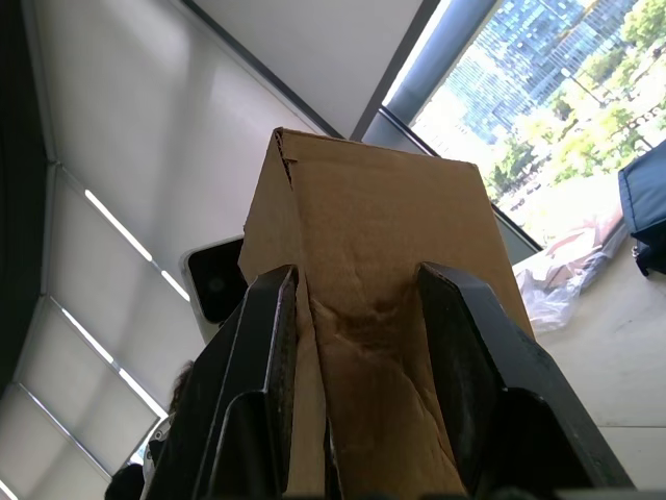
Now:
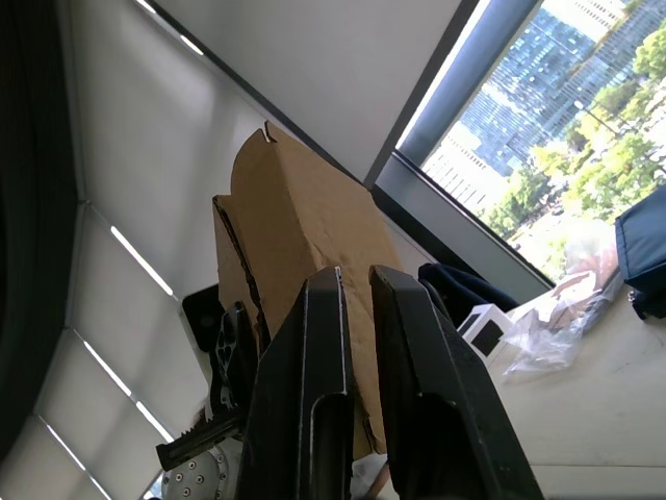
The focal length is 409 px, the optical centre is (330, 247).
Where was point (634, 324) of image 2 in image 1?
[636, 281]
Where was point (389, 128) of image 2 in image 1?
[377, 81]
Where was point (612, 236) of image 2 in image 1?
[614, 192]
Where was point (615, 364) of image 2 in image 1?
[616, 321]
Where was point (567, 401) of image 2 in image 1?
[563, 361]
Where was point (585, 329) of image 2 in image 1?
[583, 287]
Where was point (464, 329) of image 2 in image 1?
hidden
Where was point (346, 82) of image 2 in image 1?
[331, 30]
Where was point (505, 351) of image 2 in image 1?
hidden
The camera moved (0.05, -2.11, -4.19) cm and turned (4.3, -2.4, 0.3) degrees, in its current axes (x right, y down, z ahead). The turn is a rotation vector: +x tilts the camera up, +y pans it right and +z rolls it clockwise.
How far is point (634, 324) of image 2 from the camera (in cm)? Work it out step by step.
Match in image 1: (636, 281)
Lens distortion: too large to triangulate
Depth by eye ~ 44.2 cm
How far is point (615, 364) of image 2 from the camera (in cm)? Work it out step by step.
Match in image 1: (616, 321)
Lens distortion: too large to triangulate
Depth by eye ~ 41.9 cm
